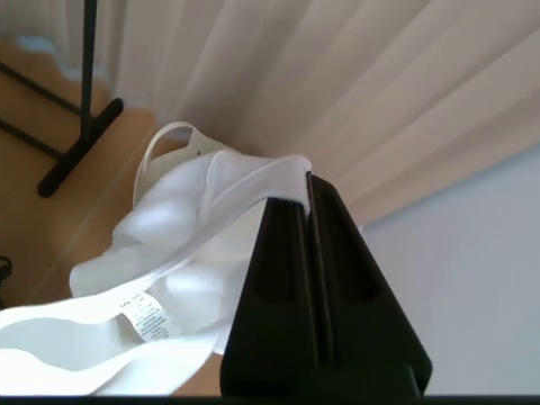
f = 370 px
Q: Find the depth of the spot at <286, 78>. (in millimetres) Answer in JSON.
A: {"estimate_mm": 969}
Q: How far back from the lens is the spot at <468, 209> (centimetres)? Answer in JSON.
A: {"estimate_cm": 88.9}
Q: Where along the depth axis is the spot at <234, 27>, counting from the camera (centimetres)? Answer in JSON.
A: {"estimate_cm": 90.4}
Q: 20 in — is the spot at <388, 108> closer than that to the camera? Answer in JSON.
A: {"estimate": false}
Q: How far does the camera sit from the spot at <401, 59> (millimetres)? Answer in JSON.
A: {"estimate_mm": 802}
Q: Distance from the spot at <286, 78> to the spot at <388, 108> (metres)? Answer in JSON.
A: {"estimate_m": 0.279}
